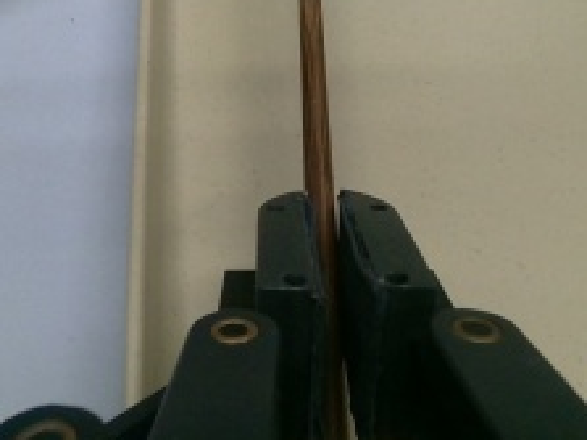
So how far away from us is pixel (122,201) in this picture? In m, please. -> 0.126 metres
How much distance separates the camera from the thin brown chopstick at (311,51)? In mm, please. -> 136 millimetres
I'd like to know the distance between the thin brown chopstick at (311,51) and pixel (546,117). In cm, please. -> 6.3 centimetres
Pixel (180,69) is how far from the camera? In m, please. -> 0.144 metres
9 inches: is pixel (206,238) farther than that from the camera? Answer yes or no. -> no
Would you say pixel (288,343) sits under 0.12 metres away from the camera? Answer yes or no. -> yes
